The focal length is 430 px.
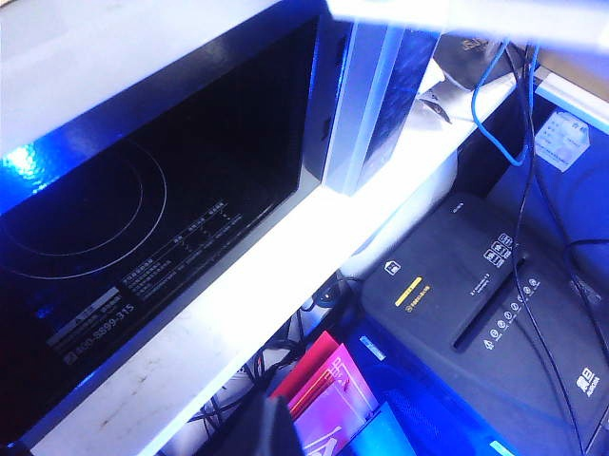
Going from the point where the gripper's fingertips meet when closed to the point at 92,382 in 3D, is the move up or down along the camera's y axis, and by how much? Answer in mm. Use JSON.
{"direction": "down", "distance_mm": 79}

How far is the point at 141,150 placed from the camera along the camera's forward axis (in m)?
0.422

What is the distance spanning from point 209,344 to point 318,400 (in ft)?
0.879

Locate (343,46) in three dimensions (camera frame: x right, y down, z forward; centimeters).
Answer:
(2.2, -13.4, 31.7)

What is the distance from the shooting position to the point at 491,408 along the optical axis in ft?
2.057

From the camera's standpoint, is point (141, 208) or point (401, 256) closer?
point (141, 208)

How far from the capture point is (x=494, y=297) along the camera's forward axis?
28.28 inches

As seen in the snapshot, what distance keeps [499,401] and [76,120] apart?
2.162 ft

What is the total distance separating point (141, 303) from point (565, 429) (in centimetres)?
61.9

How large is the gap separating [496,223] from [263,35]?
2.182 ft

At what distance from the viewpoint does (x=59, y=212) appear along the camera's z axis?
14.93 inches

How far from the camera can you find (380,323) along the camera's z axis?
67.5 cm

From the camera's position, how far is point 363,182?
461 millimetres

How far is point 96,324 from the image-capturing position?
1.109 ft

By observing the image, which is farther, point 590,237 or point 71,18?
point 590,237

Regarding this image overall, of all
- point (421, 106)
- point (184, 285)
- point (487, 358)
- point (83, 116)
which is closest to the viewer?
point (83, 116)

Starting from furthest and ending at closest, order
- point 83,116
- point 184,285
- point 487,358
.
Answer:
point 487,358, point 184,285, point 83,116

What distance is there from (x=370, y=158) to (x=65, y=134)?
30.3cm

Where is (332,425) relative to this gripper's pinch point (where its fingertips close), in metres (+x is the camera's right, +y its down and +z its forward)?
(0.040, 0.261, 0.564)

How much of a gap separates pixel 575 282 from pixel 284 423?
803 millimetres

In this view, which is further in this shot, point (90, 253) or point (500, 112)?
point (500, 112)

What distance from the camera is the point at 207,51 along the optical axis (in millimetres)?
203

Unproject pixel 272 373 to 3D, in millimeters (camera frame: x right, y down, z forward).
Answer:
(-71, 259, 771)

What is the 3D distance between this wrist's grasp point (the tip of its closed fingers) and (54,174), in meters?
0.143

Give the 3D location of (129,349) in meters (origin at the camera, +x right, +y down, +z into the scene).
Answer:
(-0.146, 0.096, 0.346)

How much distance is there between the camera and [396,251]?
0.734 metres

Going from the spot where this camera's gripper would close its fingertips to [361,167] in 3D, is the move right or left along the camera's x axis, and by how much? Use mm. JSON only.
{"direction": "right", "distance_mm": 57}
